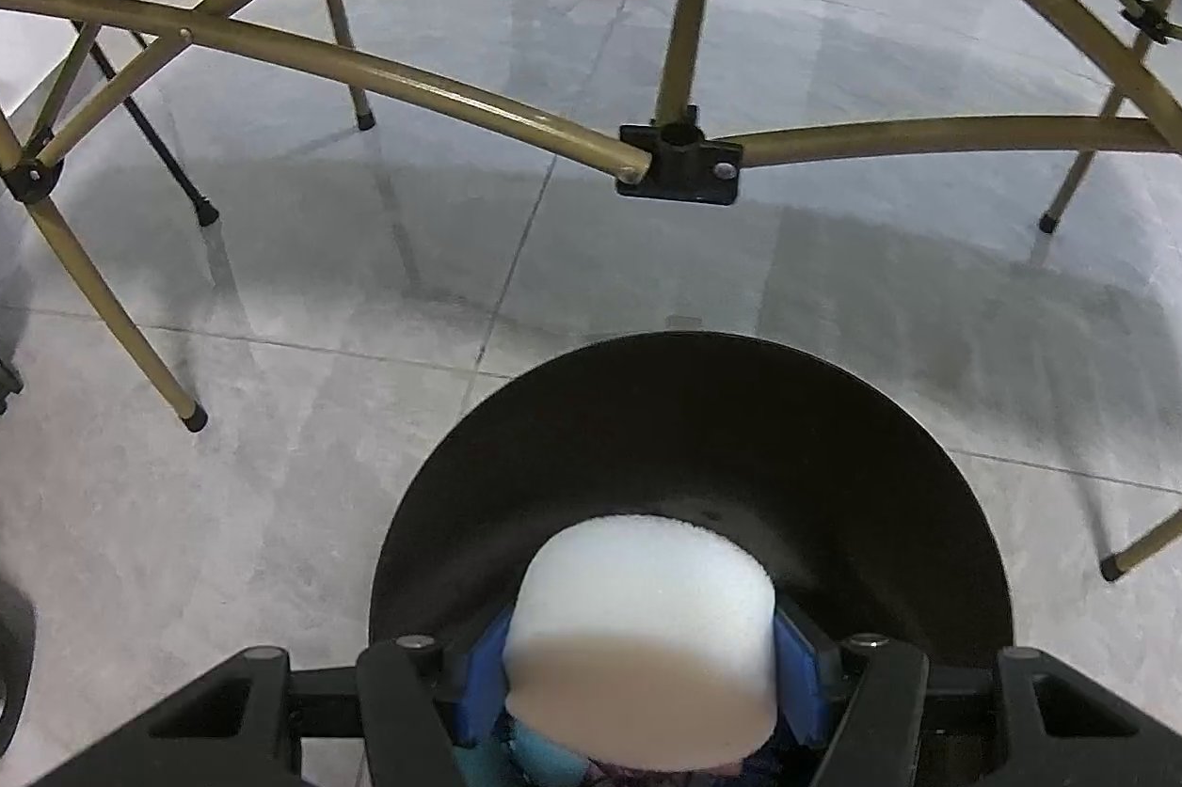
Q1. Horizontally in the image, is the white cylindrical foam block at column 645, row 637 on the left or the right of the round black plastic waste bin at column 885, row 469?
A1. Left

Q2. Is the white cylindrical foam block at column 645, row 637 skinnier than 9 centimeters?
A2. Yes

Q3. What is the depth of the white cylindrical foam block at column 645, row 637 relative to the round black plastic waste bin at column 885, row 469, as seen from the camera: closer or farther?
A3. Closer

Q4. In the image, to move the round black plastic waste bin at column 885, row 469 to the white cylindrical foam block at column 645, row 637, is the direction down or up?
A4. Down

